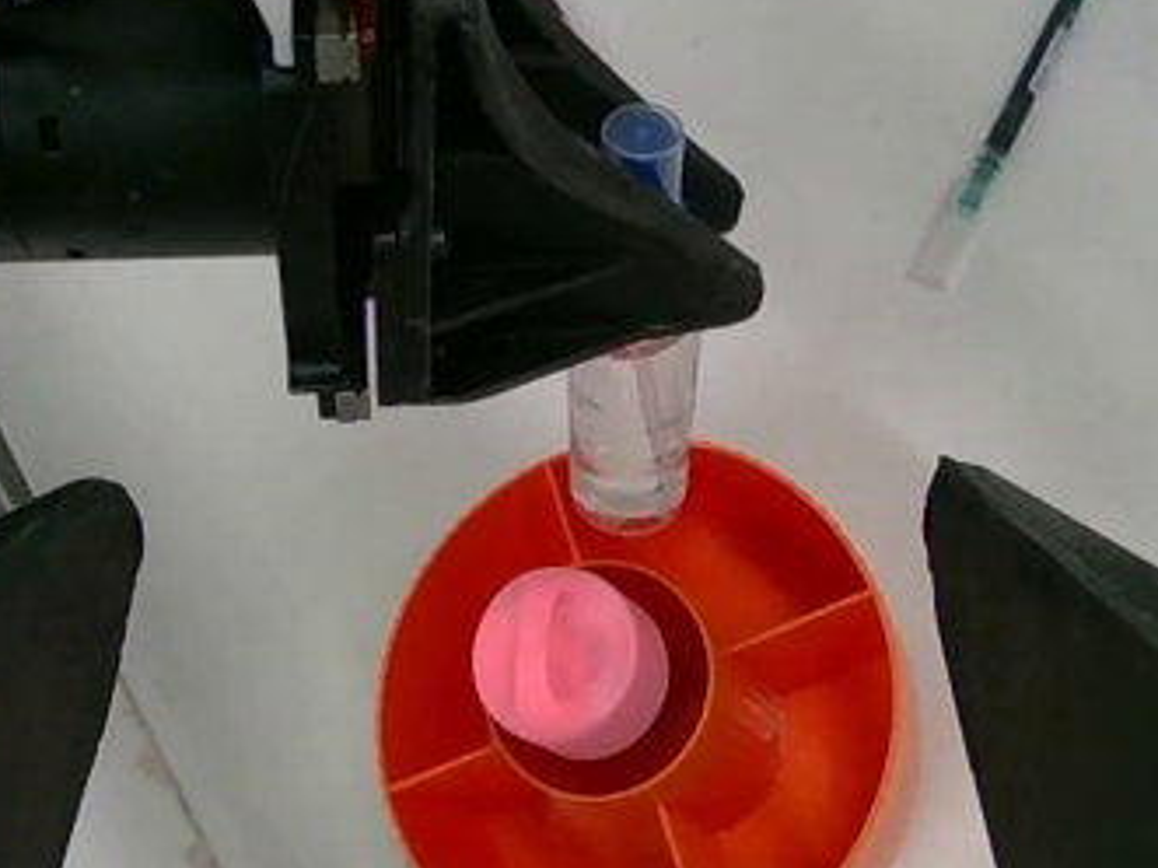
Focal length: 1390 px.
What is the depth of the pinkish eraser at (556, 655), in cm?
34.2
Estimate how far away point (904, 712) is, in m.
0.354
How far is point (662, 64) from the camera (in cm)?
57.8
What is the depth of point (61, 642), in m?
0.128
